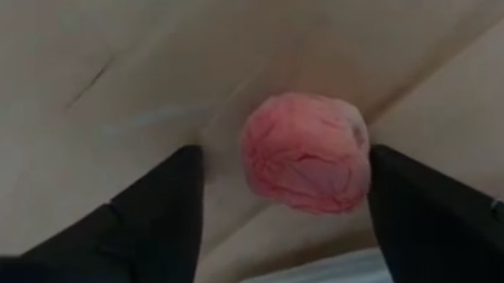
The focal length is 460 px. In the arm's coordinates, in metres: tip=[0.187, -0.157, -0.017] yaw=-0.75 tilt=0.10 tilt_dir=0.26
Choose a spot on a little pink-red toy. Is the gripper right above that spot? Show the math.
Little pink-red toy: pixel (304, 142)
Where the gripper would land: (286, 169)
Gap right in the picture ≈ 0.001 m
Gap up in the picture ≈ 0.016 m
Picture right, in the arm's axes = (cos(yaw), sin(yaw)) = (cos(-0.75), sin(-0.75)) = (0.732, -0.682)
Picture up, in the arm's axes = (-sin(yaw), cos(yaw)) = (0.682, 0.732)
Move = gap right × picture right + gap up × picture up = 0.001 × (0.732, -0.682) + 0.016 × (0.682, 0.732) = (0.012, 0.011) m
Goal = tip + move = (0.187, -0.157) + (0.012, 0.011) = (0.199, -0.146) m
Length of the move = √(0.012² + 0.011²) = 0.016 m
Lined up (within 0.02 m)? 0.016 < 0.02, so yes
